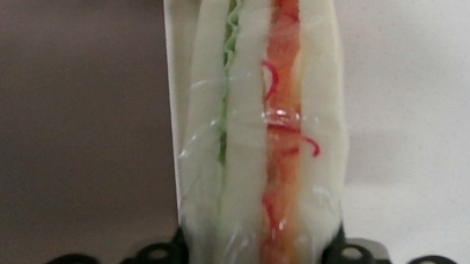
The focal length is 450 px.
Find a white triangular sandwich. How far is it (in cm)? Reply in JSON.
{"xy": [263, 134], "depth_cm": 12.7}
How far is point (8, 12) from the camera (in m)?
0.20
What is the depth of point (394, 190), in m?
0.23
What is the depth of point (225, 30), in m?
0.15
